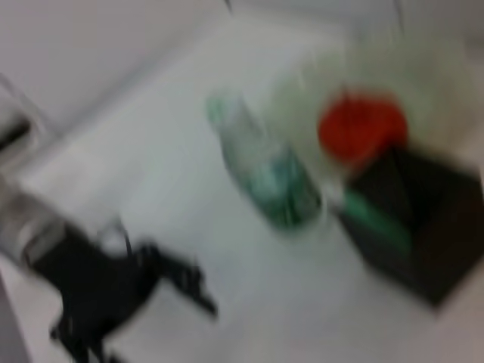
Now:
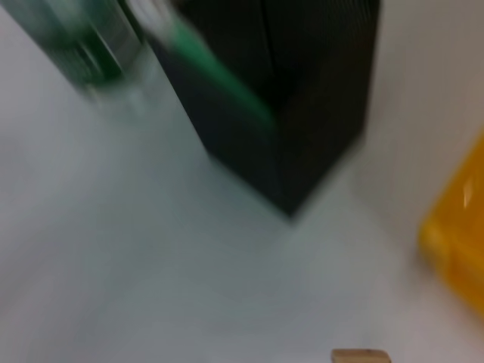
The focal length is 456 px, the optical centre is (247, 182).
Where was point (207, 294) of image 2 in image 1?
out of view
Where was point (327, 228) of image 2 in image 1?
[465, 318]
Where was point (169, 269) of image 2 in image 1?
[338, 350]
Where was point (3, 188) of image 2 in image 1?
[216, 290]
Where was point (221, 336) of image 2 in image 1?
out of view
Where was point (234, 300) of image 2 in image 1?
out of view
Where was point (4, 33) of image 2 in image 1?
[210, 183]
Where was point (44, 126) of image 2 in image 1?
[241, 245]
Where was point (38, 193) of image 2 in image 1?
[239, 293]
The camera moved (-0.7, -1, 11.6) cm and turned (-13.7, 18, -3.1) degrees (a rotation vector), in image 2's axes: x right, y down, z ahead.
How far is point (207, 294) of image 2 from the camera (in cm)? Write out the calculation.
In image 1: out of view, so can't triangulate
Estimated depth ≈ 27.1 cm
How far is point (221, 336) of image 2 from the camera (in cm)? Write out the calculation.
In image 1: out of view, so can't triangulate
Estimated depth ≈ 26.0 cm
